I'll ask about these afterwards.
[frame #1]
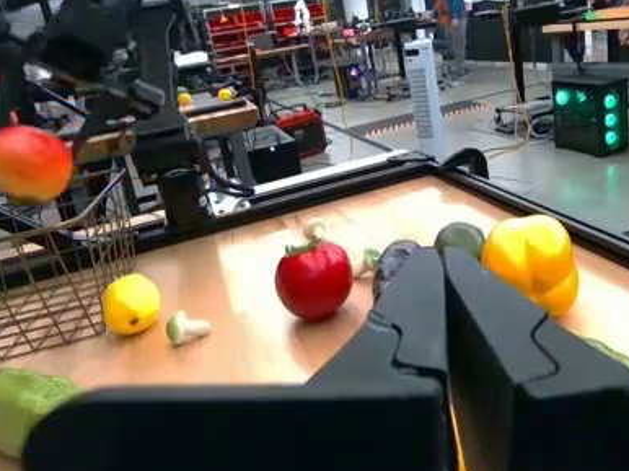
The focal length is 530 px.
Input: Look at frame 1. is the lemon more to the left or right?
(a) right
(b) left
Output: b
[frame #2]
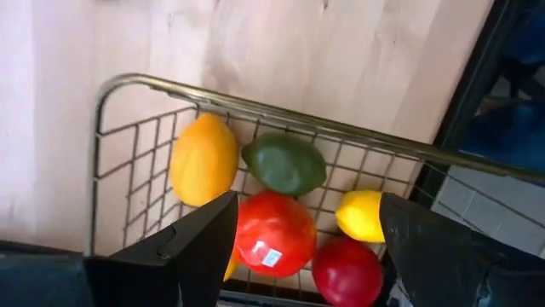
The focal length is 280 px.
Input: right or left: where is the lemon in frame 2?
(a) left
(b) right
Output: b
